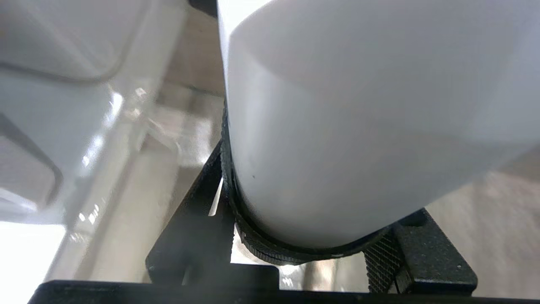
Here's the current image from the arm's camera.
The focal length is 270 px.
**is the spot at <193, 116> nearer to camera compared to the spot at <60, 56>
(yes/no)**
No.

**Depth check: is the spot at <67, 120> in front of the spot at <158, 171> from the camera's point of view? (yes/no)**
Yes.

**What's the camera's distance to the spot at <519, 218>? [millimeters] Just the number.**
667

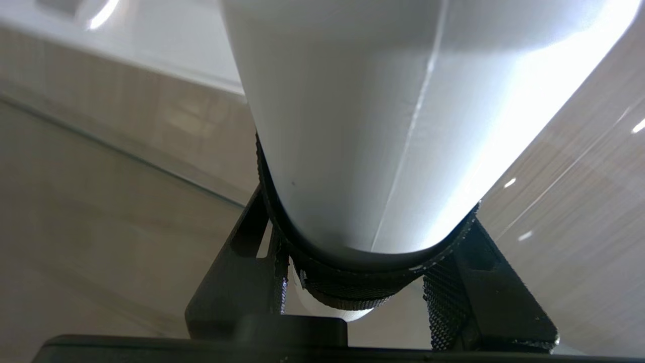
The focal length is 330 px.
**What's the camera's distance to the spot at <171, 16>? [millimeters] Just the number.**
243

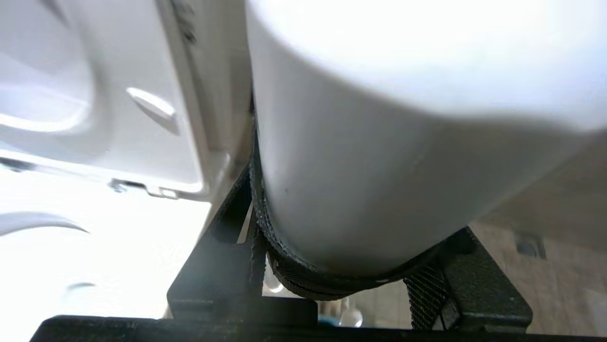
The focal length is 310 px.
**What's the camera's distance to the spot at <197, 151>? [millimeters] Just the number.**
384

